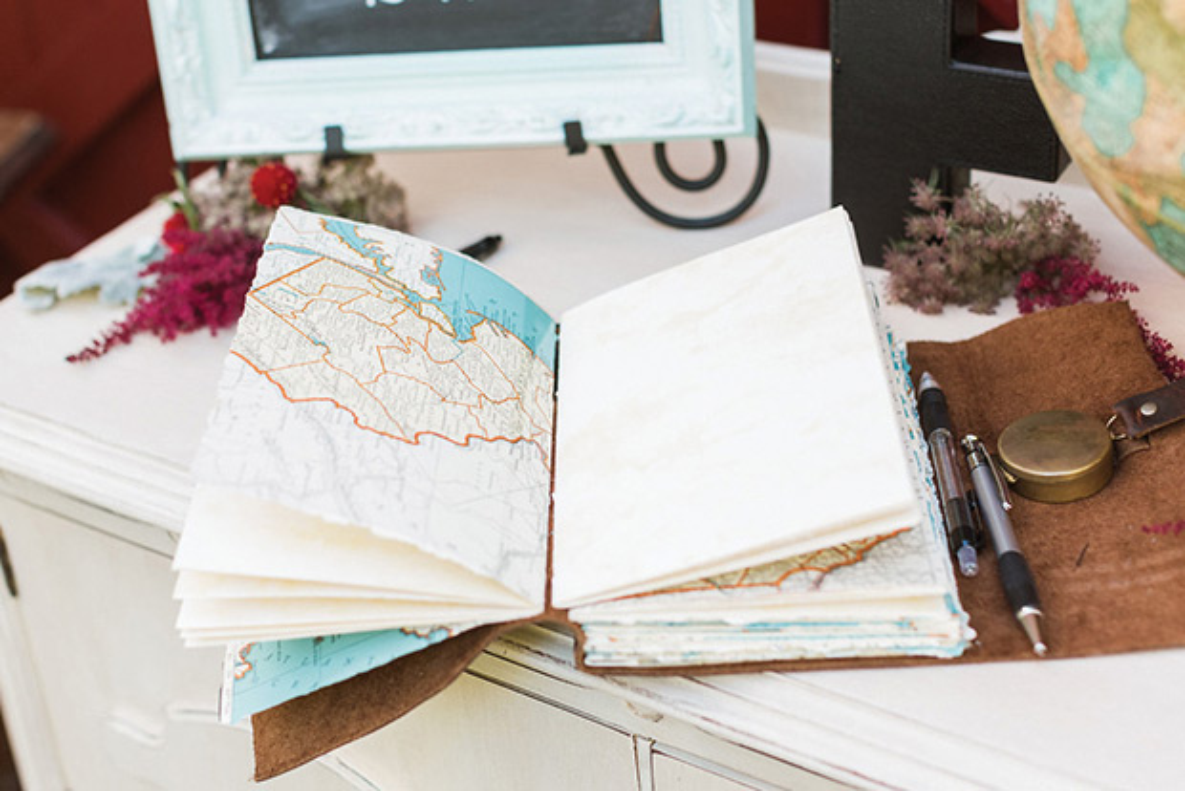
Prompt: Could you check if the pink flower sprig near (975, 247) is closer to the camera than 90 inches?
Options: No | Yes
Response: Yes

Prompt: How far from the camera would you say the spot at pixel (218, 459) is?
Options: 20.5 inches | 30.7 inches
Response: 30.7 inches

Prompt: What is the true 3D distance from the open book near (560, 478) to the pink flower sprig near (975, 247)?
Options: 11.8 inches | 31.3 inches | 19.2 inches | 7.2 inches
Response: 11.8 inches

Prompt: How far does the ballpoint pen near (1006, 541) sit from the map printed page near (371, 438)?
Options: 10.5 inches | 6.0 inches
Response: 10.5 inches

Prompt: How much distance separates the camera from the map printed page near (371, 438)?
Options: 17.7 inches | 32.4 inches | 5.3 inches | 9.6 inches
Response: 32.4 inches

